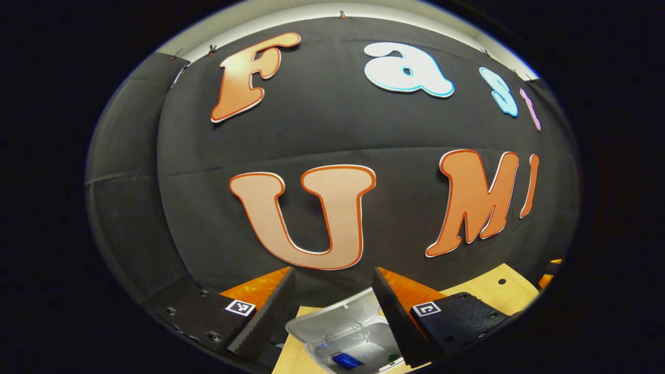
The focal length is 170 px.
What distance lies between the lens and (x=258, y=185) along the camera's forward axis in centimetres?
35.5

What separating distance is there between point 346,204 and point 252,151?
0.252 metres

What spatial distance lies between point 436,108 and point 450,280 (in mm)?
647

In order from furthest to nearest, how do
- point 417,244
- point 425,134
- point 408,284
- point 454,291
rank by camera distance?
point 454,291
point 417,244
point 425,134
point 408,284

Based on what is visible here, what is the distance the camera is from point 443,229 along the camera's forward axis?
0.342m

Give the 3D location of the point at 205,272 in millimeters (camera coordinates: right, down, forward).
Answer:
(-417, 302, 359)

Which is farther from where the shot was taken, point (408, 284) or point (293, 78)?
point (293, 78)

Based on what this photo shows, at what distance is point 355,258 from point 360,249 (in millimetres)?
34

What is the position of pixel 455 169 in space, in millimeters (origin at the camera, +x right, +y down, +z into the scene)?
(273, -55, 297)

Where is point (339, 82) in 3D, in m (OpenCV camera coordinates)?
(0.014, -0.274, 0.298)

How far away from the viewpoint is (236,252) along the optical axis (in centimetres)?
39.3

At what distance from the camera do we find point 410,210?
0.337m

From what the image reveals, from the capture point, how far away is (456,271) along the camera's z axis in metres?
0.407

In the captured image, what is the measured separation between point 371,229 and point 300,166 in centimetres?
21.7

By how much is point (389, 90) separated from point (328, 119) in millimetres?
162

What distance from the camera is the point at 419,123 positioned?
0.974 feet

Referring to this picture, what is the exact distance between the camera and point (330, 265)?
383mm

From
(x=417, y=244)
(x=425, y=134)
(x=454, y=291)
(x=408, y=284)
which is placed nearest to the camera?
(x=408, y=284)

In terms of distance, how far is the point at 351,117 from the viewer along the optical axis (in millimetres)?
310

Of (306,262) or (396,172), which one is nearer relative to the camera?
(396,172)

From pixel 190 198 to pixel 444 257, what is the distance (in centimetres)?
76.2

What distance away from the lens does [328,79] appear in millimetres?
298

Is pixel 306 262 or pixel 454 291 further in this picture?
pixel 454 291
